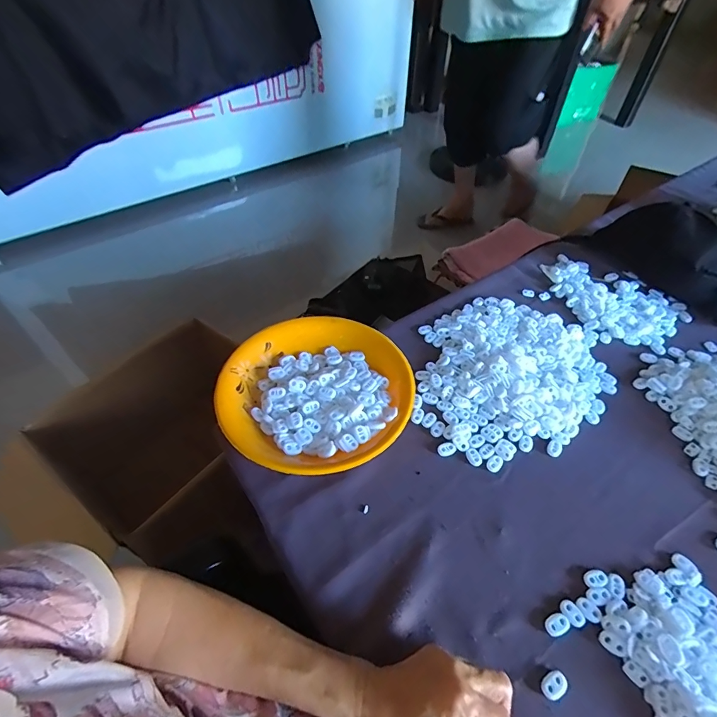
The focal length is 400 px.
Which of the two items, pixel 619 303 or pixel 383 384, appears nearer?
pixel 383 384

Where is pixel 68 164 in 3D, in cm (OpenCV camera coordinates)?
(-159.4, -106.8, 219.3)

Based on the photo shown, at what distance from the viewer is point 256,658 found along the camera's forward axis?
1.022ft

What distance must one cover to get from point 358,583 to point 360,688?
0.088 meters

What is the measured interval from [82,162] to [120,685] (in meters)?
2.587

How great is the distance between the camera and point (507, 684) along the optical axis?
0.312 m

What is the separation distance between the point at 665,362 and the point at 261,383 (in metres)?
0.586

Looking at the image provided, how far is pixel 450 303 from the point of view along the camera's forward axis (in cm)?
67.9

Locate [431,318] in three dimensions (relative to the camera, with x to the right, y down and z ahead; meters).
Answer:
(0.120, -0.066, 0.660)

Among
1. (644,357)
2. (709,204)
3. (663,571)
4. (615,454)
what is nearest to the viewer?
(663,571)

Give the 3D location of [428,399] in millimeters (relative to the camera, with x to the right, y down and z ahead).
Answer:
(94, 56, 539)

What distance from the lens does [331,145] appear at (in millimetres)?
2639

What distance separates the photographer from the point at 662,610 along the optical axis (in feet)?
1.208

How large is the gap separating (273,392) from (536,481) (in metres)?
0.338

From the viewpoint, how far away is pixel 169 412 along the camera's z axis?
1110mm

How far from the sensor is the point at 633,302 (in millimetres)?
680

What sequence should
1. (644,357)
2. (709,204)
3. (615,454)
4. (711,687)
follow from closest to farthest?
(711,687) < (615,454) < (644,357) < (709,204)

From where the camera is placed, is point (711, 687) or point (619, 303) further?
point (619, 303)

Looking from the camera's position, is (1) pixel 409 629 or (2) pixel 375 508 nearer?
(1) pixel 409 629

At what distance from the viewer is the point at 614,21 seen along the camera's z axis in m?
1.151

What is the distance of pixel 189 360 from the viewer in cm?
101.9

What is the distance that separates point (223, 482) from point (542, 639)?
0.557 metres

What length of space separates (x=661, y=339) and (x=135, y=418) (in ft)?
3.830
